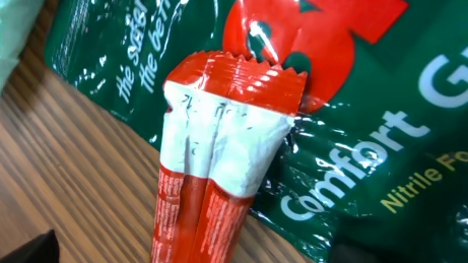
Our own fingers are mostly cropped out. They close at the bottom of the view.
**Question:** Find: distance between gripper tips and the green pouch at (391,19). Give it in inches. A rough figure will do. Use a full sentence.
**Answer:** The separation between the fingertips and the green pouch at (391,19) measures 3in.

